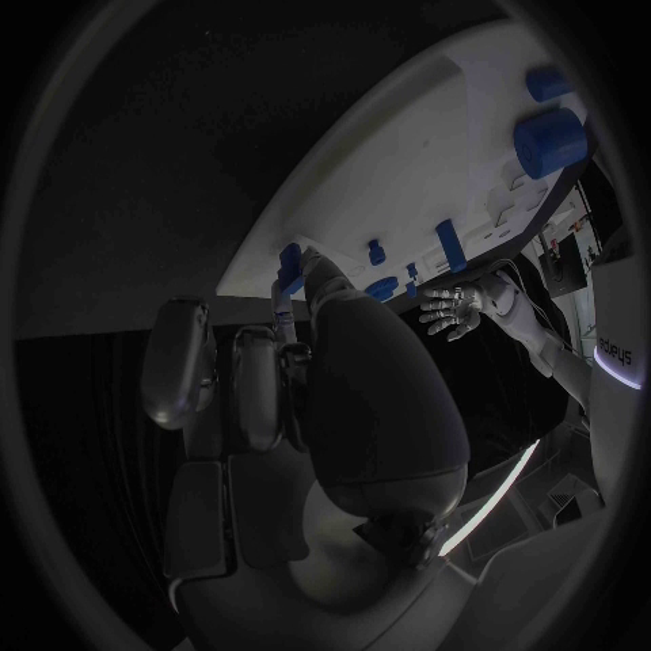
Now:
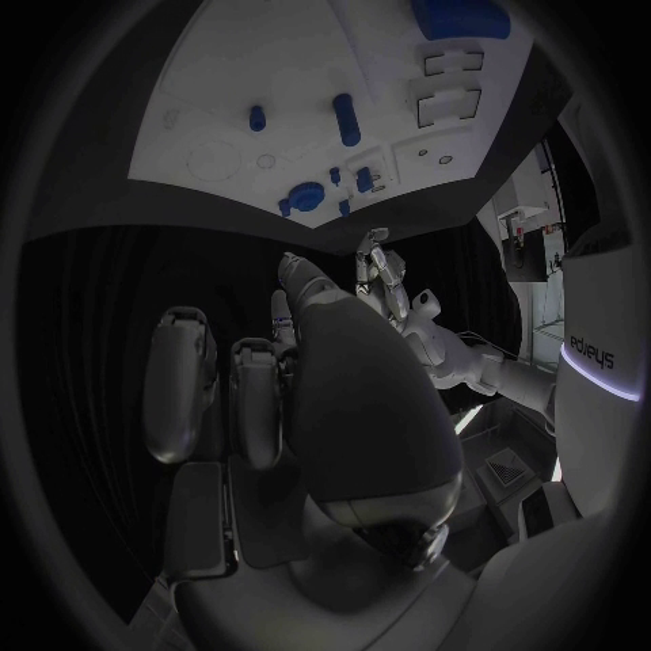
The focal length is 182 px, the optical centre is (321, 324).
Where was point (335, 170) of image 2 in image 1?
[412, 265]
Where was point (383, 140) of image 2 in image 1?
[458, 235]
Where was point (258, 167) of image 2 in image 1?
[347, 275]
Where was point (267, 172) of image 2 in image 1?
[354, 278]
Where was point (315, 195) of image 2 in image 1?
[390, 288]
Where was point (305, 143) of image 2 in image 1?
[402, 257]
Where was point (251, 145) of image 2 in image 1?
[348, 261]
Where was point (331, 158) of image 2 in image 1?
[412, 257]
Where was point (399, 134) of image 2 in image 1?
[472, 227]
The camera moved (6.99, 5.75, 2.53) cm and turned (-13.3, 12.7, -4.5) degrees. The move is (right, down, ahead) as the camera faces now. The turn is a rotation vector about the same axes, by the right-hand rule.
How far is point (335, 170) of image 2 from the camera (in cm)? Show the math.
In image 1: (412, 265)
Lens distortion: too large to triangulate
Depth ≈ 22.6 cm
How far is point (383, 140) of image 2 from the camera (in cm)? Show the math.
In image 1: (458, 235)
Lens distortion: too large to triangulate
Depth ≈ 17.7 cm
